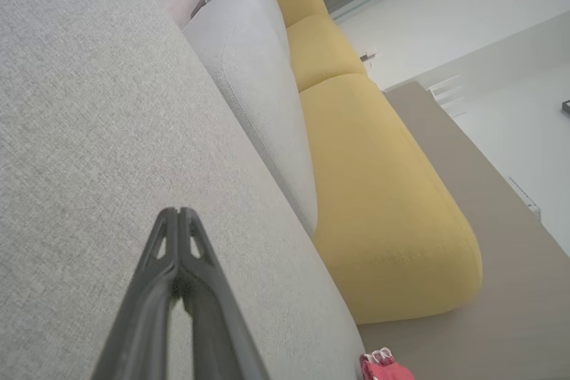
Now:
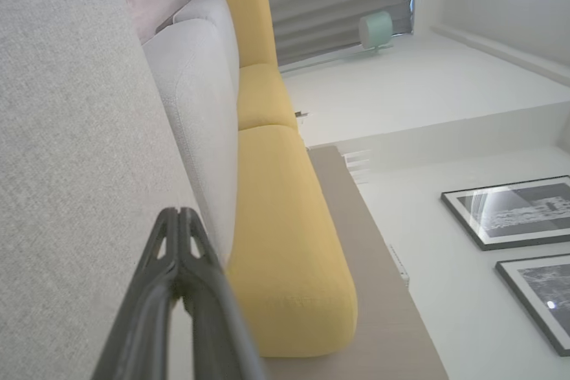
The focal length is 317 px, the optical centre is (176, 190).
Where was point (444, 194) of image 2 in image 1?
[567, 103]
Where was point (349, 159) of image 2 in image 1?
[436, 91]
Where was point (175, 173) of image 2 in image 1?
[238, 140]
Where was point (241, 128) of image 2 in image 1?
[302, 88]
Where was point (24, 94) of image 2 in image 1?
[76, 81]
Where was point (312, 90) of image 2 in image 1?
[374, 28]
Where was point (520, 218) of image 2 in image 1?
out of view
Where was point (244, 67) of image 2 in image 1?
[292, 25]
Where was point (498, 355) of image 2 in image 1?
out of view
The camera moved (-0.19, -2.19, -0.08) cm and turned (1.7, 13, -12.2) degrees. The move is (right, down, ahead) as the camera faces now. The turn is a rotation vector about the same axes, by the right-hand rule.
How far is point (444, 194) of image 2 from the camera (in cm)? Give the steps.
Match in image 1: (567, 103)
Lens distortion: too large to triangulate
Estimated depth ≈ 171.0 cm
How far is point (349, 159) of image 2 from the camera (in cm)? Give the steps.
Match in image 1: (436, 91)
Lens distortion: too large to triangulate
Estimated depth ≈ 202.4 cm
